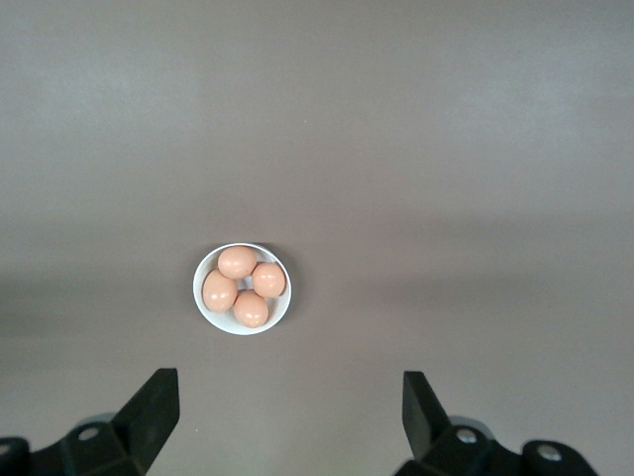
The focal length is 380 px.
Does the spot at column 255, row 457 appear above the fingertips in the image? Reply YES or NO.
NO
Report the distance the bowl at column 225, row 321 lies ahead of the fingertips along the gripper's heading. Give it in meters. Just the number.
0.32
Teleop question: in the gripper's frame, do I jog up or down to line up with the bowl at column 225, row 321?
down
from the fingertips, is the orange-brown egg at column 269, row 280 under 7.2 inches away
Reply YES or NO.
NO
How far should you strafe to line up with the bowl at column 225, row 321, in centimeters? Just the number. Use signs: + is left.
11
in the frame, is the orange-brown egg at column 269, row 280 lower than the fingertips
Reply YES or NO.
NO
